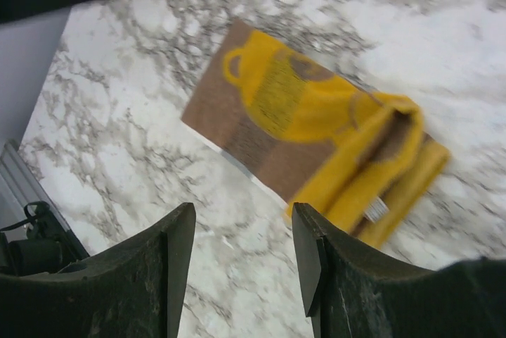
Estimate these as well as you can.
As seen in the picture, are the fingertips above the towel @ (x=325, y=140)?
No.

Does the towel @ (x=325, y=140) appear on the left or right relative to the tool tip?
Pretty sure it's right.

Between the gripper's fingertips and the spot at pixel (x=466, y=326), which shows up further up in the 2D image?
The gripper's fingertips are further up in the 2D image.

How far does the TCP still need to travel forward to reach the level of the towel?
Still 112 millimeters.

